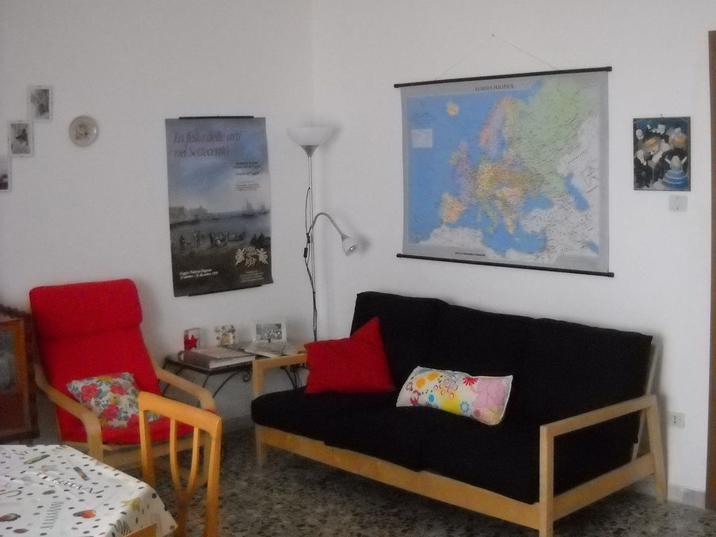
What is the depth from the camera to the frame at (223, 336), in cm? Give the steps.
Opposite edges: (214, 335), (236, 335)
Physical span across the view ≈ 12.8 cm
Span in pixels = 236 − 214 = 22 px
Focal length ≈ 960 px
Depth = focal length × physical span / span in pixels = 960 × 12.8 / 22 = 558.5 cm
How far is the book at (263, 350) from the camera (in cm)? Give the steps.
Opposite edges: (243, 346), (283, 348)
Physical span across the view ≈ 22.3 cm
Span in pixels = √((283 − 243)² + (348 − 346)²) = 40 px
Depth = focal length × physical span / span in pixels = 960 × 22.3 / 40 = 535.2 cm
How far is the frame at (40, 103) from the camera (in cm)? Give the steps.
Opposite edges: (40, 85), (40, 121)
Physical span across the view ≈ 17.5 cm
Span in pixels = 121 − 85 = 36 px
Depth = focal length × physical span / span in pixels = 960 × 17.5 / 36 = 466.7 cm
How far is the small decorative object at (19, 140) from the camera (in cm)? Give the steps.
Opposite edges: (20, 120), (20, 156)
Physical span across the view ≈ 17.6 cm
Span in pixels = 156 − 120 = 36 px
Depth = focal length × physical span / span in pixels = 960 × 17.6 / 36 = 469.3 cm
